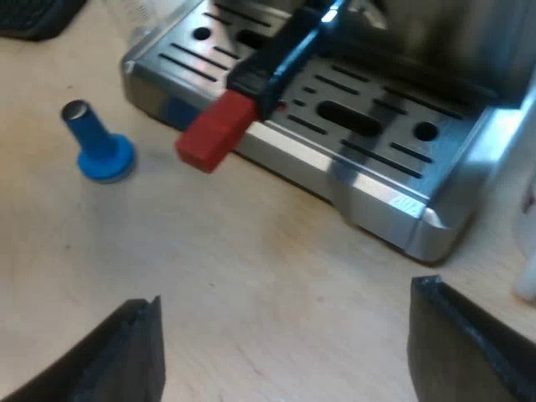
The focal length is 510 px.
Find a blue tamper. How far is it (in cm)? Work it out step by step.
Location: (106, 157)
Opposite edges: (61, 116), (126, 175)
Size in pixels = √((126 − 61)² + (175 − 116)²) = 88 px
Actual size ≈ 7.4 cm
Distance from the camera = focal length × actual size / size in pixels = 510 × 7.4 / 88 = 42.9 cm
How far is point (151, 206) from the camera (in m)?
0.442
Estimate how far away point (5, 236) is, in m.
0.442
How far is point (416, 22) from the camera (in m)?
0.392
